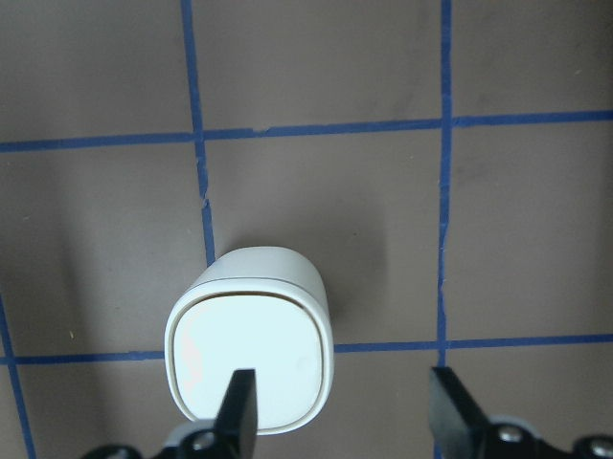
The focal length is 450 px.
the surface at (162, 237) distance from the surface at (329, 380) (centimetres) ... 23.1
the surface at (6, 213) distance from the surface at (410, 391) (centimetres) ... 47.4
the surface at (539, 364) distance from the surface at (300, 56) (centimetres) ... 41.6
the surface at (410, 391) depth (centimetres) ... 50.3
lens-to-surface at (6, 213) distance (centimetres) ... 45.9
